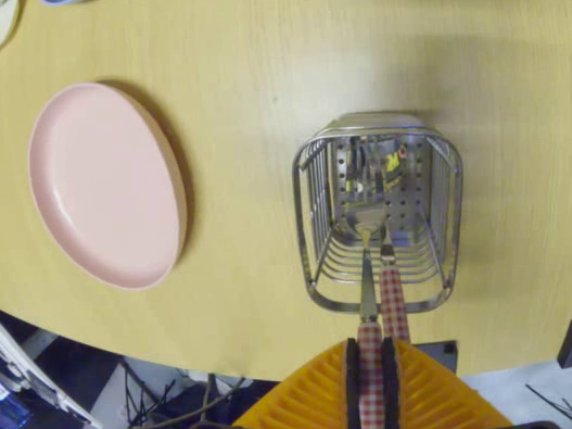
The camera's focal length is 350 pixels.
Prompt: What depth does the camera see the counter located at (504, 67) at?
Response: 19.5 centimeters.

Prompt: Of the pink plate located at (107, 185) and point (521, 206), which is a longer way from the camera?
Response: The pink plate located at (107, 185).

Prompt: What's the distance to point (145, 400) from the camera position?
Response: 169.8 centimeters.

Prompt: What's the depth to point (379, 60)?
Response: 21.9 centimeters.

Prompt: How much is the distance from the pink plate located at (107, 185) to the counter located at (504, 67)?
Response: 36.3 centimeters.

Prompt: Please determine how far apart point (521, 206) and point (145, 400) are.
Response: 224.8 centimeters.

